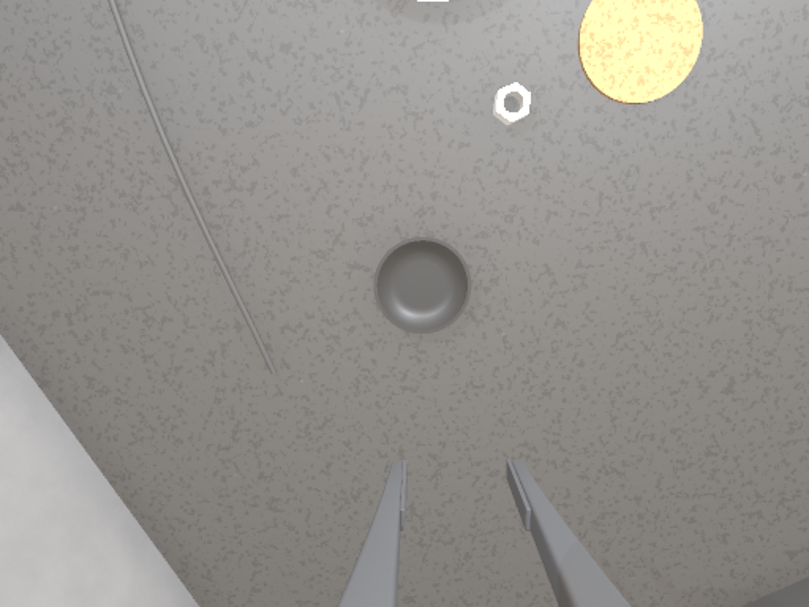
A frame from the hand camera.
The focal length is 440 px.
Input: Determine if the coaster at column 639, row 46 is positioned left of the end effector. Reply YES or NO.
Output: NO.
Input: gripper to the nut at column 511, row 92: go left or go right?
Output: Confirmed: right.
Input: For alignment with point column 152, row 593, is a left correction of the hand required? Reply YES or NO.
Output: YES.
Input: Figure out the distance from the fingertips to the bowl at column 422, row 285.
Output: About 270 millimeters straight-line.
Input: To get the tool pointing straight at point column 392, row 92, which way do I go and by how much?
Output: Just 30 millimeters to the left and 171 millimeters up.
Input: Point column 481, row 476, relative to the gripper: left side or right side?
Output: Right, judging by the image.
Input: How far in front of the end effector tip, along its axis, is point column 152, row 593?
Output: 241 millimeters.
